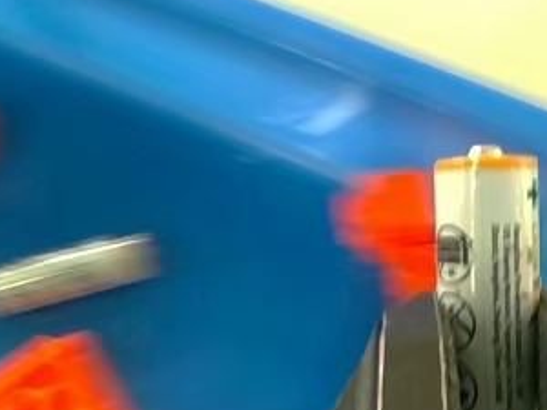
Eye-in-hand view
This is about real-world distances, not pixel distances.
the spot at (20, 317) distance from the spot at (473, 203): 6.4 in.
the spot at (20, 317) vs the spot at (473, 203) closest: The spot at (473, 203).
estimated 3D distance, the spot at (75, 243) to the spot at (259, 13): 3.5 in.
